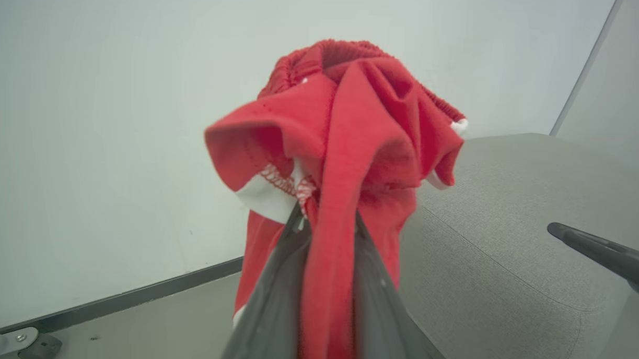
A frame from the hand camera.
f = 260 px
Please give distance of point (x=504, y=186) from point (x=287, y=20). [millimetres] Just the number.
540
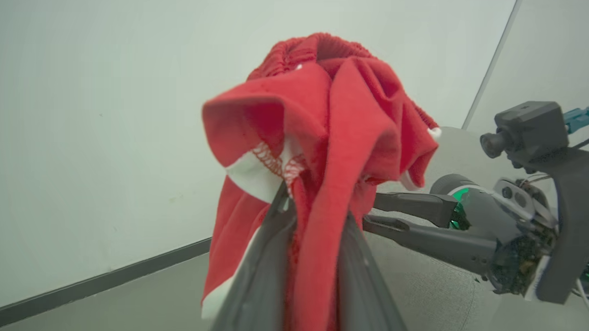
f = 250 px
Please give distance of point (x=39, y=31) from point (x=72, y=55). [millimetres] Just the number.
46
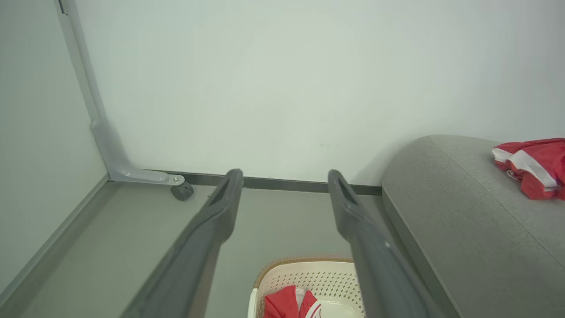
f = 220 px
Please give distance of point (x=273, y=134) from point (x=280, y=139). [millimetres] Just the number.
28
